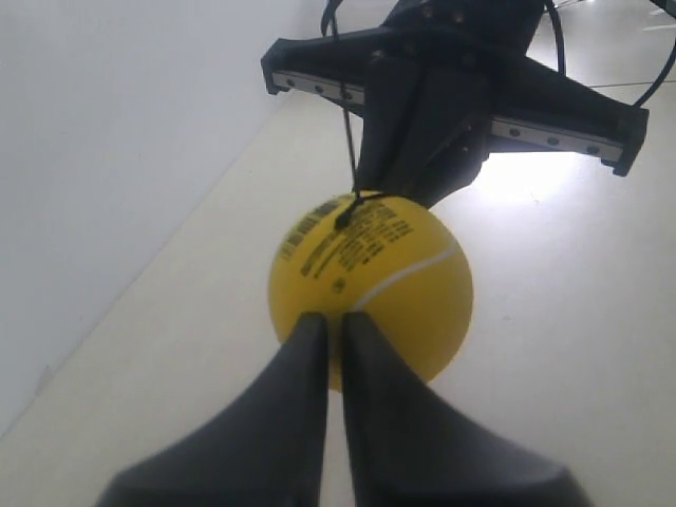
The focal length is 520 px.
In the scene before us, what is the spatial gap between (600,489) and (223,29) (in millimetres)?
597

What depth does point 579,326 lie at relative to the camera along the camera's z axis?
37.2 centimetres

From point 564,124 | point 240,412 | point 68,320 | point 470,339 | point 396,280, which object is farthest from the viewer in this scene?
point 68,320

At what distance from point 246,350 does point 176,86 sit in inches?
12.01

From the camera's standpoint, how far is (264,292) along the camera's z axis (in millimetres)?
465

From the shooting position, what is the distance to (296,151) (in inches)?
27.37

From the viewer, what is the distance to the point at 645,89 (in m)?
0.68

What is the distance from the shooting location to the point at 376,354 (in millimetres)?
93

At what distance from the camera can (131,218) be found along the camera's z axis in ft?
1.65

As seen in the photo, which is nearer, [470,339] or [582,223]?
[470,339]

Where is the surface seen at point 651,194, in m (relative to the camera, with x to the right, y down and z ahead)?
(0.292, -0.033, 0.487)

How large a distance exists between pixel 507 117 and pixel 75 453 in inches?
13.72

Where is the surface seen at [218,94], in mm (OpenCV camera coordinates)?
(-145, -167, 641)

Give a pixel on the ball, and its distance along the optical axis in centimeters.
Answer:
[370, 286], 12.6 centimeters

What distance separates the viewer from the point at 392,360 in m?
0.09

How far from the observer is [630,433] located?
0.30 metres

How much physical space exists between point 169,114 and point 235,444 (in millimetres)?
531

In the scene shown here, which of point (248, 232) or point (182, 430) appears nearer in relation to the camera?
point (182, 430)
